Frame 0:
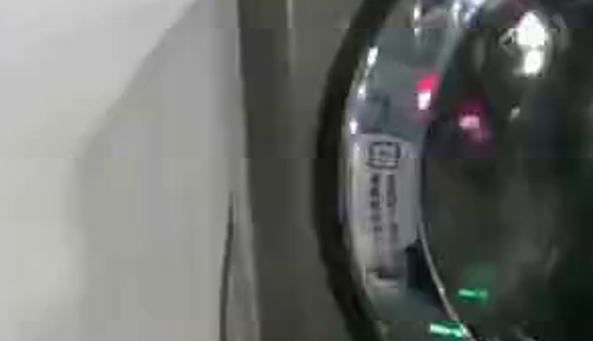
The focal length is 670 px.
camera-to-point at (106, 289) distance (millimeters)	1054
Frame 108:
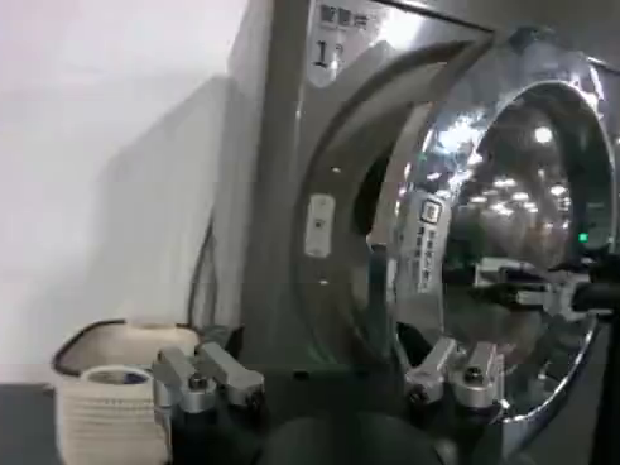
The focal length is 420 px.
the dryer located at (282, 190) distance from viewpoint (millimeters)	531
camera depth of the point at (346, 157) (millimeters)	551
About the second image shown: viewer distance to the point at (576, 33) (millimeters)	668
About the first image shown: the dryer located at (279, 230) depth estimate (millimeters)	591
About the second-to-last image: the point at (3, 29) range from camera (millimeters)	1089
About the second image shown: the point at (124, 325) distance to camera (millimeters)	840
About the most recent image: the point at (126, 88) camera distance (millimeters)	951
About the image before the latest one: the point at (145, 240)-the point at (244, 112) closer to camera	point at (244, 112)
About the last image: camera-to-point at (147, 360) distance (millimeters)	815
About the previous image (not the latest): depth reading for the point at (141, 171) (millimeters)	1079
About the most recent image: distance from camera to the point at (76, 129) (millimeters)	919
